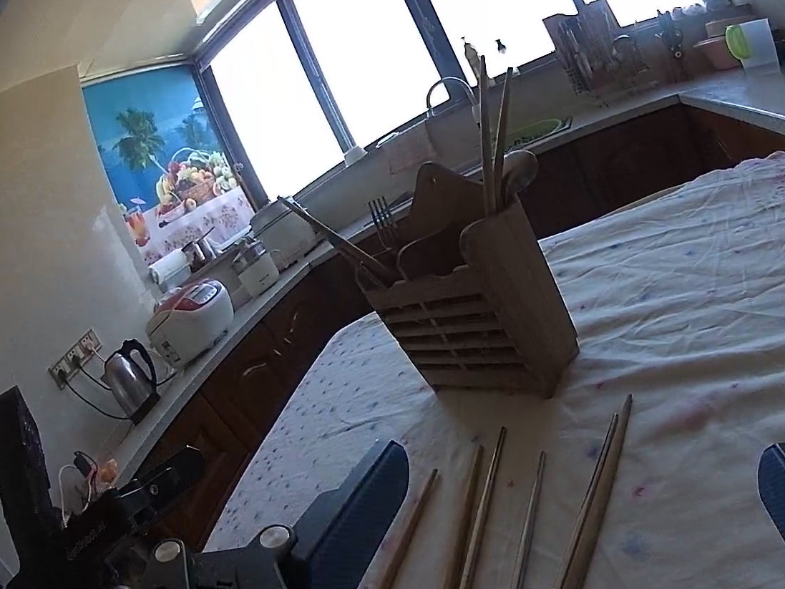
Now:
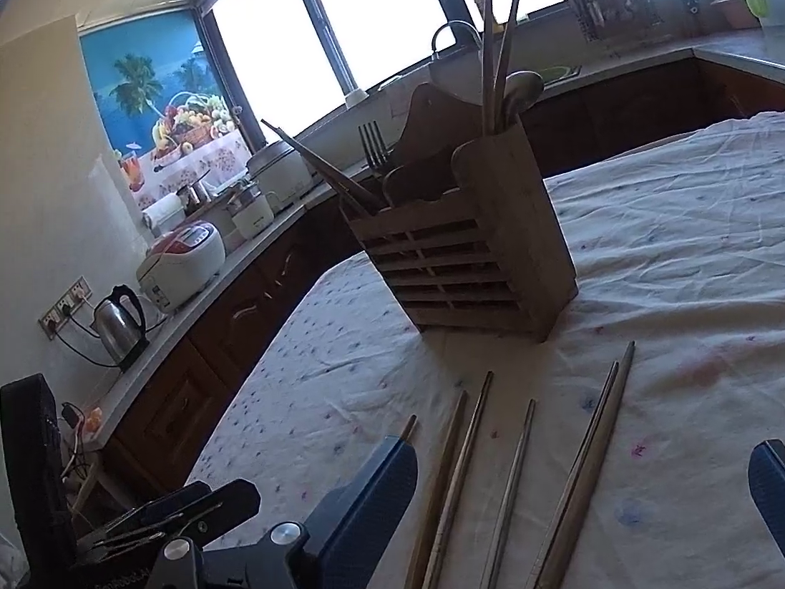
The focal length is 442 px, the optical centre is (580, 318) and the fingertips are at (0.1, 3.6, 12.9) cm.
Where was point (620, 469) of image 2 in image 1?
[622, 508]
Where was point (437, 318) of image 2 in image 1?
[451, 378]
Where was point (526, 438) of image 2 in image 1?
[538, 485]
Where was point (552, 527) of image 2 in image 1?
[565, 560]
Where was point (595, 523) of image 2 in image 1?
[602, 555]
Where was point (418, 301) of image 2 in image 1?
[432, 364]
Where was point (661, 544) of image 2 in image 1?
[660, 570]
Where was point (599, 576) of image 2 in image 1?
out of view
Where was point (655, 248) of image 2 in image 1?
[648, 306]
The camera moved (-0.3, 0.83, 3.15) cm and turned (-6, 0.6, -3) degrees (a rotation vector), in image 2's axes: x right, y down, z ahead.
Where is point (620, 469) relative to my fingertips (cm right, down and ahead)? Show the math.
Same point in image 1: (622, 508)
Lens distortion: too large to triangulate
Depth ≈ 19.7 cm
Right of the camera ≈ 1.8 cm
Down from the camera ≈ 7.0 cm
Offset = (right, down, depth) - fingertips = (1.8, 7.0, 19.7) - (0.1, 3.6, 12.9) = (1.7, 3.4, 6.8) cm
Between the fingers? no
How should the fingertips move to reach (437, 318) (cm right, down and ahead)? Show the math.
Same point in image 1: (451, 378)
Lens distortion: small
Corrected for the turn = (451, 378) rotated by (6, -0.6, 3) degrees = (445, 325)
Shift in x = 445 - 437 = 8 px, too small to triangulate
Depth ≈ 34.1 cm
Right of the camera ≈ -11.4 cm
Down from the camera ≈ -0.1 cm
Offset = (right, down, depth) - fingertips = (-11.4, -0.1, 34.1) - (0.1, 3.6, 12.9) = (-11.5, -3.7, 21.2) cm
Between the fingers? no
